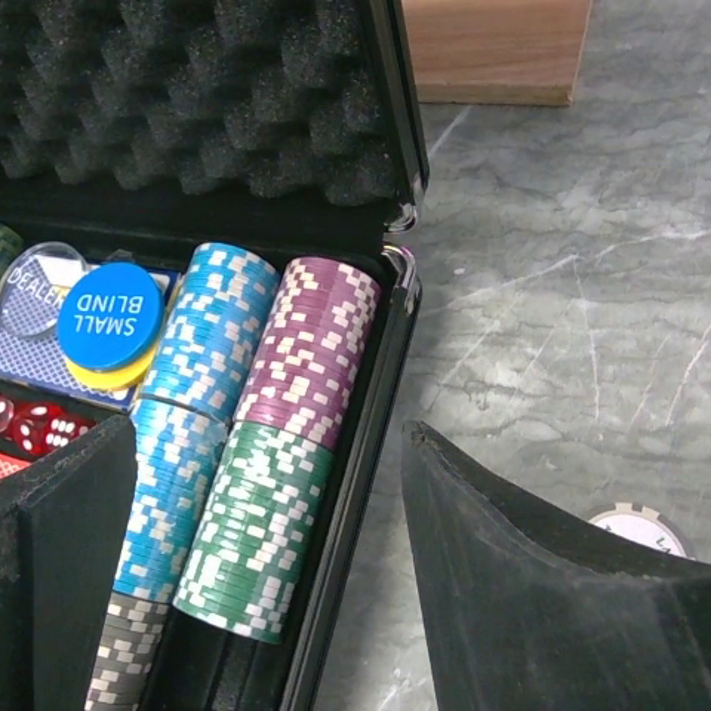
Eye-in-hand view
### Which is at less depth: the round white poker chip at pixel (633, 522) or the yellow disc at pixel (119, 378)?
The round white poker chip

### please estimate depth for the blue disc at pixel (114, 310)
About 27.6 centimetres

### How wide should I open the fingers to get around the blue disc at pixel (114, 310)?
About 5.0 centimetres

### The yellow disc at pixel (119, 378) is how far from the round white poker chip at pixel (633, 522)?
About 20.2 centimetres

